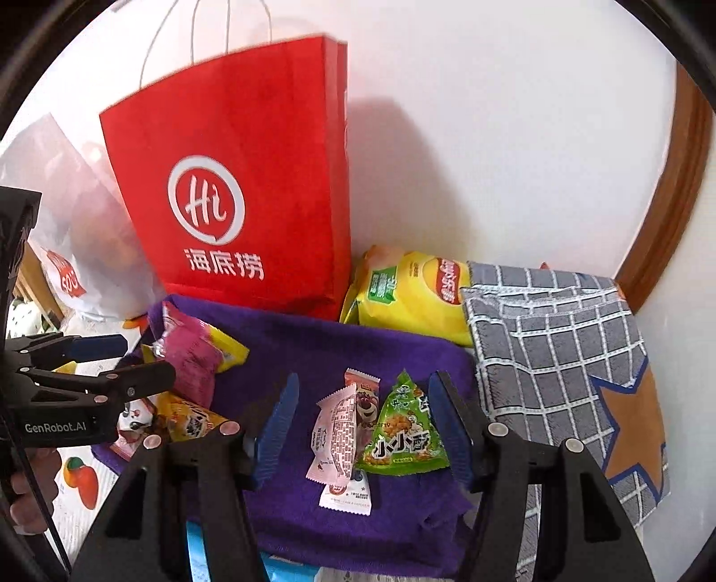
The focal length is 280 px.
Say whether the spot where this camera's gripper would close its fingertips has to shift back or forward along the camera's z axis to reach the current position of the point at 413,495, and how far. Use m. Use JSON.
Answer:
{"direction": "forward", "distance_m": 0.043}

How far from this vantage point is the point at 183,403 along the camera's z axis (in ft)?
0.56

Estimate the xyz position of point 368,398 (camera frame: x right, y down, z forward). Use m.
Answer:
(0.004, 0.079, 0.222)

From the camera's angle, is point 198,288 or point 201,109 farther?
point 198,288

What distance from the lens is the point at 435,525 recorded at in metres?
0.14

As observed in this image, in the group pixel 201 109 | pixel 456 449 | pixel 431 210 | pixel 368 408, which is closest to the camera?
pixel 456 449

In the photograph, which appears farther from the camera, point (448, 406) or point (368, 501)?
point (368, 501)

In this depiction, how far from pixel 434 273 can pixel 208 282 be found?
0.24m

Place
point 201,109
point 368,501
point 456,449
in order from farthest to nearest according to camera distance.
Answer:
point 368,501, point 201,109, point 456,449

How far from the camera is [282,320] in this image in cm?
26.3

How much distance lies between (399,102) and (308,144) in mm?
150

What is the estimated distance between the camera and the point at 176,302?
0.901 ft

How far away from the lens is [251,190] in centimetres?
17.8

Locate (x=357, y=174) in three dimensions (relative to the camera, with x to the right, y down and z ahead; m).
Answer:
(-0.006, -0.147, 0.287)

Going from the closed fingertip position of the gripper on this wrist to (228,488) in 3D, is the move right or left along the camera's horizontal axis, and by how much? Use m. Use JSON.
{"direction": "left", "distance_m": 0.033}

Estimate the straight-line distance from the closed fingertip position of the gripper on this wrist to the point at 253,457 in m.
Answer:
0.07

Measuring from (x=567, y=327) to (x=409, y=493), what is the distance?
0.792 ft

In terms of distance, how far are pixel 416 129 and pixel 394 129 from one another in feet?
0.08

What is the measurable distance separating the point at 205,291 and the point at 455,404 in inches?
11.10

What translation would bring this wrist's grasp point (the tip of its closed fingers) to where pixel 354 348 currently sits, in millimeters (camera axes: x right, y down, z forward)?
(-9, 6, 132)

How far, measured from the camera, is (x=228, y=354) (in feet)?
0.77

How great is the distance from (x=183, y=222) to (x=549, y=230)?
43.1 cm

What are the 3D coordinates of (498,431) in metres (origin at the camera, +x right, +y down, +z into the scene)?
(0.039, 0.036, 0.066)

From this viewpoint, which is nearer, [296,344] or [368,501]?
[368,501]

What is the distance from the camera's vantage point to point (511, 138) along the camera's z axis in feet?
0.77

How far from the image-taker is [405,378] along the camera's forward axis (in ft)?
0.62

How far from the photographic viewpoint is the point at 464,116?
8.94 inches
